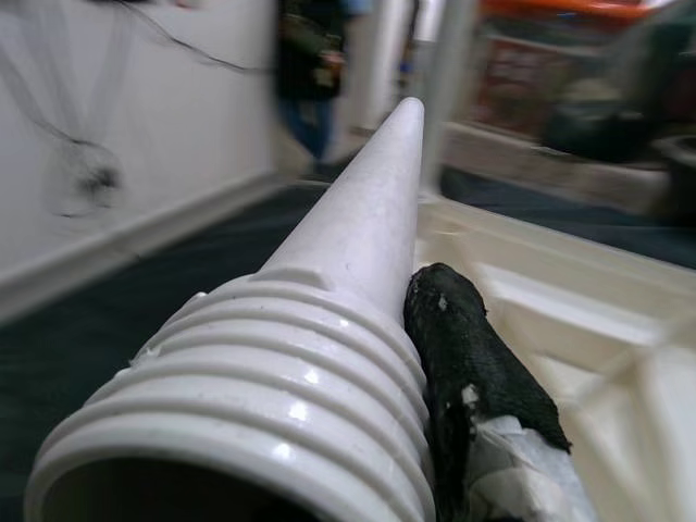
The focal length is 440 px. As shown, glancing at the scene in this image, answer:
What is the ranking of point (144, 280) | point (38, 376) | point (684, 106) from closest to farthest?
point (38, 376) < point (144, 280) < point (684, 106)

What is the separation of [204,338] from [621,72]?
1021 millimetres

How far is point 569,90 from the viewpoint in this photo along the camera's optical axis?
0.876m

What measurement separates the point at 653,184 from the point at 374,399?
3.211 ft

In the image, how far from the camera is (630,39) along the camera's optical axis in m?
0.830

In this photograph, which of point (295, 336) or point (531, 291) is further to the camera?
point (531, 291)

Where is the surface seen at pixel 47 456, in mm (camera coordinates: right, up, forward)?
(-42, -28, 61)

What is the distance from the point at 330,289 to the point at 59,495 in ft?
0.163

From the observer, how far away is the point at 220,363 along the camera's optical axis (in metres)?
0.066

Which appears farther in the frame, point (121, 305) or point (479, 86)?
point (479, 86)

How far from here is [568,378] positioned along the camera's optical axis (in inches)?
10.45

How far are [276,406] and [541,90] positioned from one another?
3.250ft

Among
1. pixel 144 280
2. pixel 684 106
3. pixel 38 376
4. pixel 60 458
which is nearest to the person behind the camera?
pixel 60 458

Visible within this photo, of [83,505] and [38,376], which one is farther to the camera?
[38,376]

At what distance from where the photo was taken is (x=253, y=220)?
0.431 m

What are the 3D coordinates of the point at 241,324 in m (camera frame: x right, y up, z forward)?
(-0.018, -0.012, 0.073)

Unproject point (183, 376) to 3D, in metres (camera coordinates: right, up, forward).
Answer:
(-0.025, -0.018, 0.065)

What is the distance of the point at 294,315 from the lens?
71 mm

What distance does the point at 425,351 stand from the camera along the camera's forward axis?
7.1 centimetres

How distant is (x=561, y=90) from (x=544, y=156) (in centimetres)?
13.4

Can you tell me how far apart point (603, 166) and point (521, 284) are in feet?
2.130

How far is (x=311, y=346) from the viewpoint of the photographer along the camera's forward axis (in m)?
0.069

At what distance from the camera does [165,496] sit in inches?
2.90
